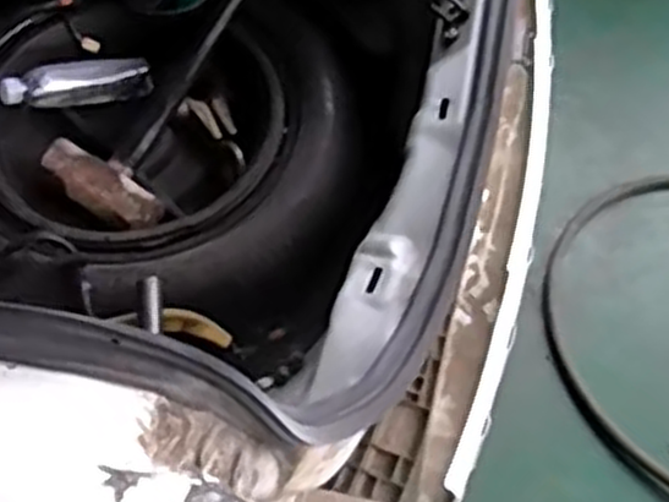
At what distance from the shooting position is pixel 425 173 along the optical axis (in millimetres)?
871

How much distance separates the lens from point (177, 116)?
1197 mm

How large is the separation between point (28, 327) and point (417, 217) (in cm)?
48.0

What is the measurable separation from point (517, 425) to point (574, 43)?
2.873ft

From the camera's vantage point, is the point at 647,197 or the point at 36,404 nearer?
the point at 36,404

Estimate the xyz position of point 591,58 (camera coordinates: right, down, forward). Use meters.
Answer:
(0.519, -0.392, 1.938)

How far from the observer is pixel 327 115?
116.7 cm

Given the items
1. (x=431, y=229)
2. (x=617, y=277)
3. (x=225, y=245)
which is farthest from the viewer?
(x=617, y=277)

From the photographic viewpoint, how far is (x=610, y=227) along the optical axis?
5.667ft

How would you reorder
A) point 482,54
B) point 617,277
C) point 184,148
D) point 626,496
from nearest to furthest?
1. point 482,54
2. point 184,148
3. point 626,496
4. point 617,277

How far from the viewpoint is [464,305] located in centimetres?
104.4

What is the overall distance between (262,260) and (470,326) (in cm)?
24.3

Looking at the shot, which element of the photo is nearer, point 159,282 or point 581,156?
point 159,282

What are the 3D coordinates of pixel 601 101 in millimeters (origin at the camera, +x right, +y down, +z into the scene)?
(525, -297, 1892)

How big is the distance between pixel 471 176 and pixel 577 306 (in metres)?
0.836

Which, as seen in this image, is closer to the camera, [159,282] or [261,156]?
[159,282]

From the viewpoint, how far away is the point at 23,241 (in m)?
0.976

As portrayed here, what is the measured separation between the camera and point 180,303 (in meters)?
1.013

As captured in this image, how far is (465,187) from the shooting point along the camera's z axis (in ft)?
2.739

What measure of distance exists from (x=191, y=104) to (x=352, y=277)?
50.1cm

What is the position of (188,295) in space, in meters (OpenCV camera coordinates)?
(-0.159, 0.049, 1.017)

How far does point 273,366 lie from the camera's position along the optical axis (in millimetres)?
1079

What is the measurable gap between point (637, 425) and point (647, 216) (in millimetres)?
433
